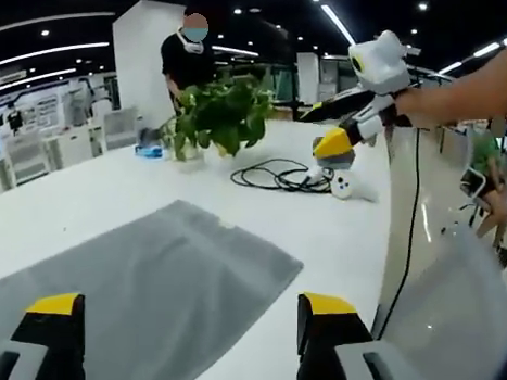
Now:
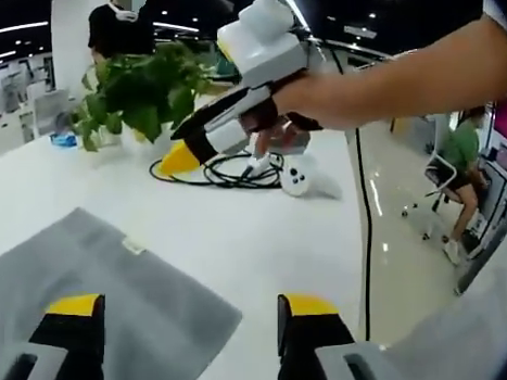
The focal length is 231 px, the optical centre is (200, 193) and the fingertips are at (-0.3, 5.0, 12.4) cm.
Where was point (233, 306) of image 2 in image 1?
[297, 260]
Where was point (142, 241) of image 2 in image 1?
[232, 222]
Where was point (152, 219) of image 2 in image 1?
[238, 209]
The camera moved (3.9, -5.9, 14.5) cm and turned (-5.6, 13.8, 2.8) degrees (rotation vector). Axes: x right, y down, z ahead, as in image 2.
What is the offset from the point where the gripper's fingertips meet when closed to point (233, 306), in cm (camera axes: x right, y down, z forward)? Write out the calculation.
Same point in image 1: (297, 260)
Lens distortion: significant, but it mostly cancels in the depth
With the camera's turn undone = (297, 260) rotated by (5.6, -13.8, -2.8) degrees = (237, 229)
Parallax in y = 229 − 306 = -77 px
Pixels from centre = 229 − 193 = 36 px
Depth = (focal length × move down − pixels from centre × move ahead) / parallax = (231 × (-5.9) − 36 × 14.5) / (-77) = (-1362.9 − 522) / (-77) = -1884.9 / (-77) = 24.5 cm
Right of the camera ≈ 3.8 cm
Down from the camera ≈ 13.3 cm
Offset = (right, down, depth) − fingertips = (3.8, 13.3, 24.5) − (-0.3, 5.0, 12.4) = (4.1, 8.3, 12.1) cm
If I closed now, would that point be between the fingertips? no
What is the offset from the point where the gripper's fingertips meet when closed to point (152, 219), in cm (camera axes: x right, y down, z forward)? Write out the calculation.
Same point in image 1: (238, 209)
Lens distortion: small
With the camera's turn undone = (238, 209) rotated by (5.6, -13.8, -2.8) degrees = (182, 186)
Parallax in y = 186 − 219 = -33 px
Pixels from centre = 186 − 193 = -7 px
Depth = (focal length × move down − pixels from centre × move ahead) / parallax = (231 × (-5.9) − (-7) × 14.5) / (-33) = (-1362.9 − (-101.5)) / (-33) = -1261.4 / (-33) = 38.2 cm
Right of the camera ≈ -8.1 cm
Down from the camera ≈ 4.4 cm
Offset = (right, down, depth) − fingertips = (-8.1, 4.4, 38.2) − (-0.3, 5.0, 12.4) = (-7.8, -0.6, 25.8) cm
If I closed now, would that point be between the fingertips? no
